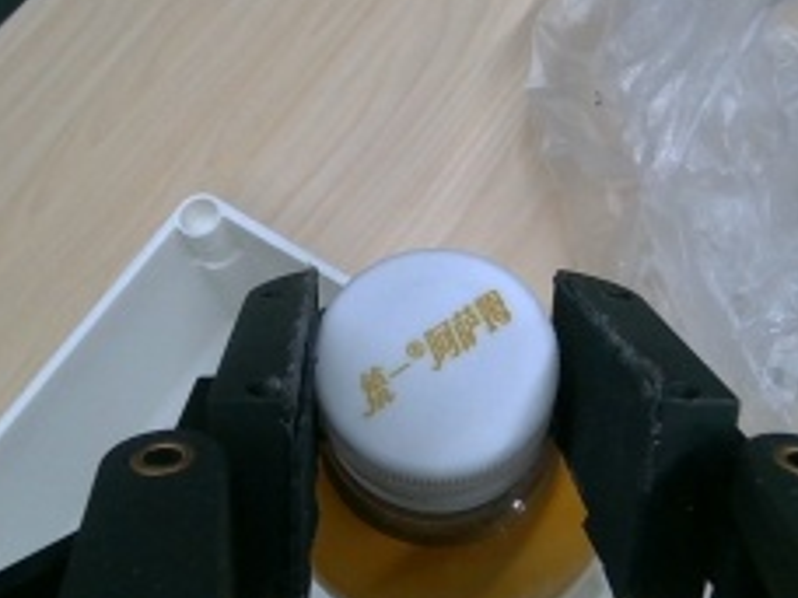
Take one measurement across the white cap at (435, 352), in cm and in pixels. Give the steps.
Actual size ≈ 3.2 cm
Endpoints: (435, 253), (435, 512)
Size in the image = 512 − 253 = 259 px
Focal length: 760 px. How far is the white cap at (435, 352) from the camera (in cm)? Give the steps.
Depth = focal length × actual size ÷ size in the image = 760 × 3.2 ÷ 259 = 9.4 cm
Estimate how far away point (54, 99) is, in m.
0.437
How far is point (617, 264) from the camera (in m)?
0.327
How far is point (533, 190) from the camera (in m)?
0.376
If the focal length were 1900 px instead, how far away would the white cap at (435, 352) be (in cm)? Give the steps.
Depth = focal length × actual size ÷ size in the image = 1900 × 3.2 ÷ 259 = 23.5 cm
